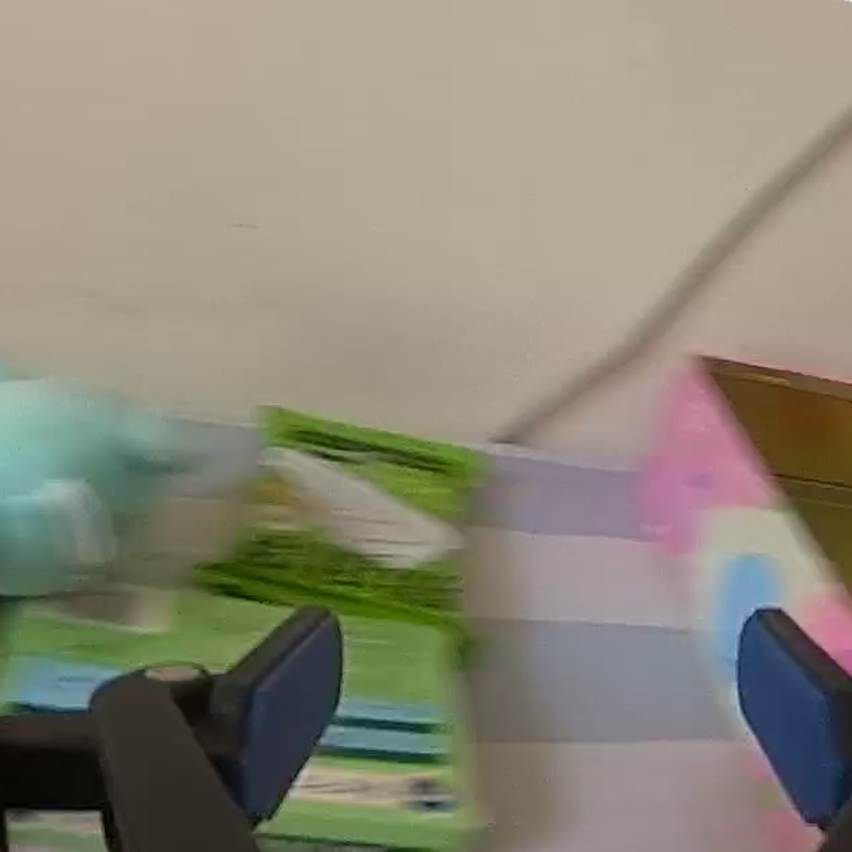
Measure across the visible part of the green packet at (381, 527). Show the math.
Real span ≈ 7.6 cm
Endpoints: (247, 500), (465, 545)
Apparent span = √((465 − 247)² + (545 − 500)²) = 223 px
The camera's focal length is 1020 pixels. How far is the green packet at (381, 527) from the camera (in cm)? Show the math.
Distance = focal length × real span / apparent span = 1020 × 7.6 / 223 = 34.8 cm
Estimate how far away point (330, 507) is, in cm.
34.0
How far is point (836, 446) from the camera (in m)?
0.494
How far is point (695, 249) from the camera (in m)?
0.463
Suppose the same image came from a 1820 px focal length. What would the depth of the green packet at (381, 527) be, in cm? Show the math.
Distance = focal length × real span / apparent span = 1820 × 7.6 / 223 = 62.0 cm
